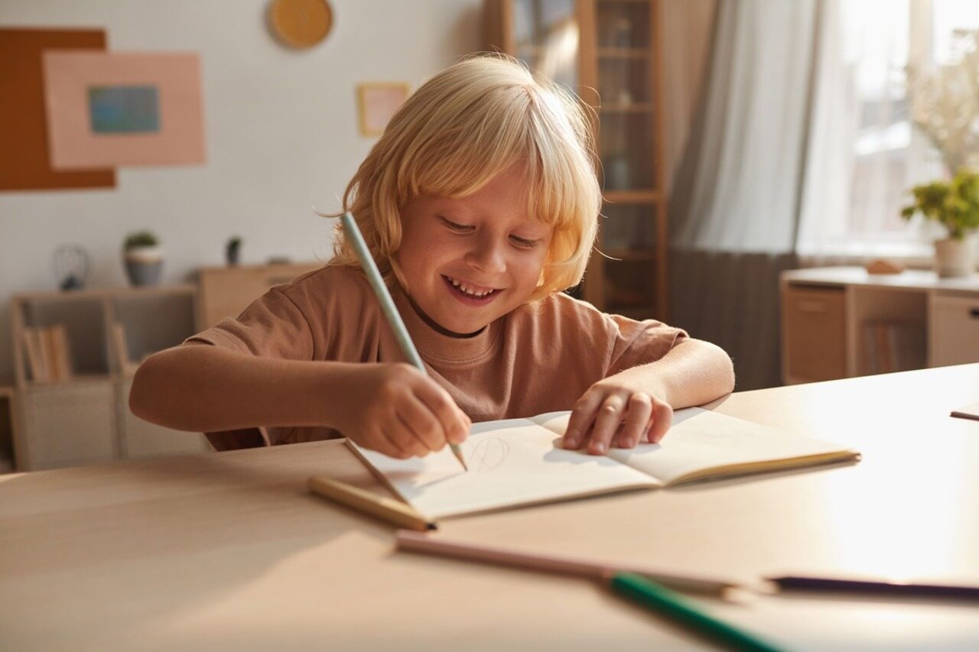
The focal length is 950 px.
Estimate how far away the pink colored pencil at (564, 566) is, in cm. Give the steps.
Opposite edges: (396, 540), (726, 592)
Physical size across the view ≈ 18.0 cm
Size in pixels = √((726 − 396)² + (592 − 540)²) = 334 px
Depth = focal length × physical size / size in pixels = 950 × 18.0 / 334 = 51.2 cm
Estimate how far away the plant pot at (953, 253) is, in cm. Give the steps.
Opposite edges: (934, 256), (978, 256)
Physical size across the view ≈ 13.6 cm
Size in pixels = 978 − 934 = 44 px
Depth = focal length × physical size / size in pixels = 950 × 13.6 / 44 = 293.6 cm
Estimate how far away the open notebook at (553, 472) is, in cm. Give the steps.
Opposite edges: (348, 443), (857, 456)
Physical size across the view ≈ 38.5 cm
Size in pixels = √((857 − 348)² + (456 − 443)²) = 509 px
Depth = focal length × physical size / size in pixels = 950 × 38.5 / 509 = 71.9 cm
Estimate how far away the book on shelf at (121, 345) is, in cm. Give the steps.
Opposite edges: (111, 324), (131, 376)
Physical size across the view ≈ 22.2 cm
Size in pixels = √((131 − 111)² + (376 − 324)²) = 56 px
Depth = focal length × physical size / size in pixels = 950 × 22.2 / 56 = 376.6 cm
